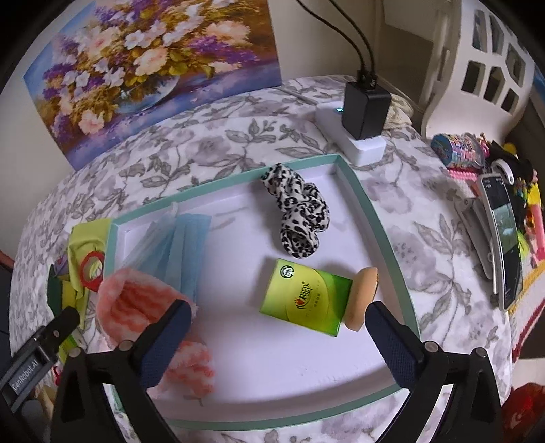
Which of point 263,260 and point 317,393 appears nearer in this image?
point 317,393

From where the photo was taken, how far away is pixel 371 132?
0.684 ft

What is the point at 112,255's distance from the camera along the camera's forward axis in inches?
7.92

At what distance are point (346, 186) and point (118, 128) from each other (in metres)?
0.501

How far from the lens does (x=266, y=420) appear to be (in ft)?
0.405

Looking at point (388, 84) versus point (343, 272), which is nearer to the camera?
point (343, 272)

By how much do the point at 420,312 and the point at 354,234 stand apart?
106 mm

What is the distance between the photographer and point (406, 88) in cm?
33.6

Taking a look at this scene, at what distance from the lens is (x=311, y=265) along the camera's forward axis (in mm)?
191

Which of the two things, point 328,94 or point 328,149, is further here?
point 328,94

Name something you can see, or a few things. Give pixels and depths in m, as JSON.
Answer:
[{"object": "light blue face mask", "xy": [177, 248], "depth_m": 0.171}, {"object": "green tissue pack", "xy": [306, 294], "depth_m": 0.156}, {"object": "leopard-print fabric scrunchie", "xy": [300, 218], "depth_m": 0.154}, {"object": "small tan round sponge", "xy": [364, 296], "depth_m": 0.129}, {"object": "fluffy pink-and-white cloth", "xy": [136, 306], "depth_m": 0.131}]

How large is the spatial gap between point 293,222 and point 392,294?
4.33 inches

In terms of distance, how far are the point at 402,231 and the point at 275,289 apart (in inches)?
5.88

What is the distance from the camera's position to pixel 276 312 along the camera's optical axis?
0.154 metres

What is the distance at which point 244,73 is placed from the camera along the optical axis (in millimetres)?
318

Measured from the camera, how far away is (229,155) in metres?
0.270

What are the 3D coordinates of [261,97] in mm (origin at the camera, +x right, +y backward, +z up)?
(-29, -336, 276)

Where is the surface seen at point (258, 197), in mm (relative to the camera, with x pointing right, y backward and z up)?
(-20, -230, 48)
